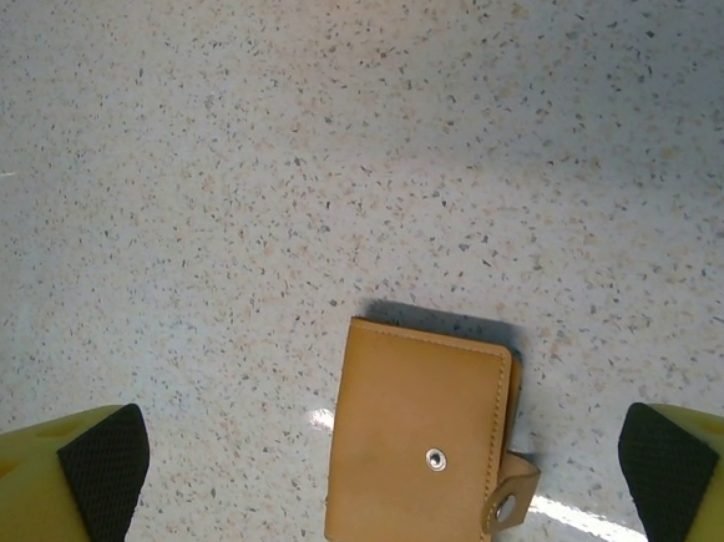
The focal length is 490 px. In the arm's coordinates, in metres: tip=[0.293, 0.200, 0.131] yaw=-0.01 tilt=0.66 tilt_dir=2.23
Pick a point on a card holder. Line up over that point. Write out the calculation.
Card holder: at (418, 442)
Where the gripper would land: (503, 344)
Offset right in the picture ≈ -0.037 m
Offset up in the picture ≈ -0.043 m
Picture right, in the arm's axes = (cos(yaw), sin(yaw)) = (cos(-0.01), sin(-0.01)) = (1.000, -0.010)
Picture up, in the arm's axes = (-sin(yaw), cos(yaw)) = (0.010, 1.000)
Move = offset right * picture right + offset up * picture up = -0.037 * (1.000, -0.010) + (-0.043) * (0.010, 1.000) = (-0.037, -0.043) m
New position = tip + move = (0.293, 0.200) + (-0.037, -0.043) = (0.256, 0.157) m
Length of the move = sqrt((-0.037)^2 + (-0.043)^2) = 0.057 m
Lined up before the move (within 0.02 m)? 0.057 >= 0.02, so no
